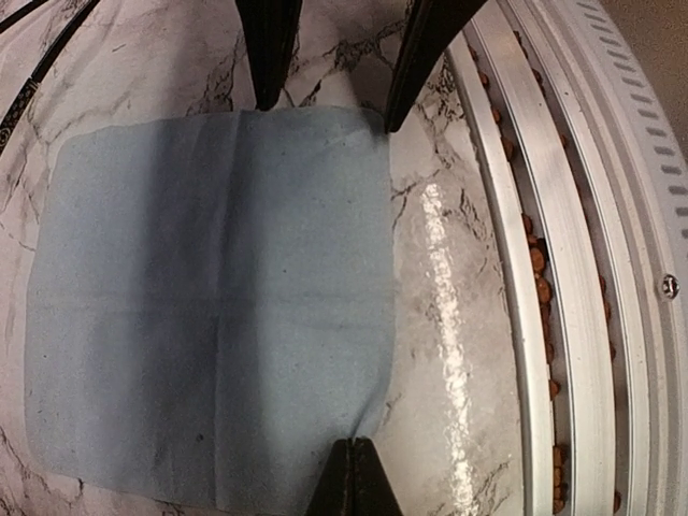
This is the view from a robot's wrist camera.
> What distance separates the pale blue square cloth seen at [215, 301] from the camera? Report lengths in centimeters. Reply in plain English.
The pale blue square cloth seen at [215, 301] appears at a camera distance of 11 centimeters.
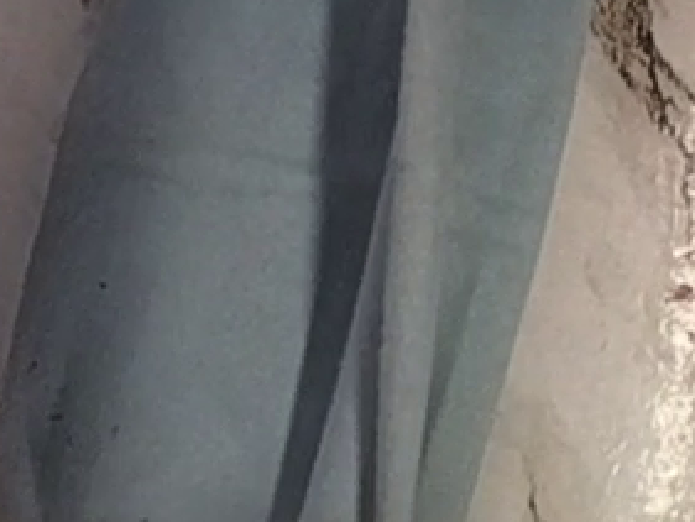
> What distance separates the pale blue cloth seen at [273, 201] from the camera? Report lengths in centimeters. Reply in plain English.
The pale blue cloth seen at [273, 201] appears at a camera distance of 12 centimeters.
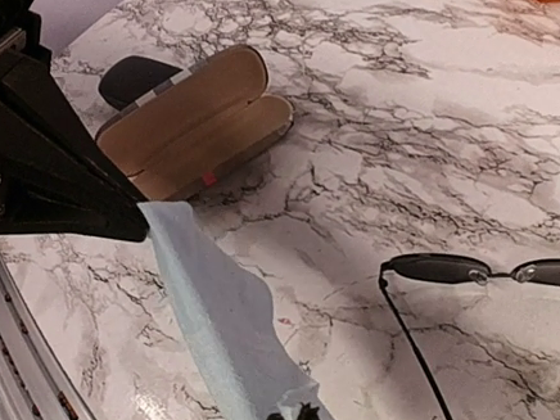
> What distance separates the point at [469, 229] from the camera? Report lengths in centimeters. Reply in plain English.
The point at [469, 229] appears at a camera distance of 28 centimeters.
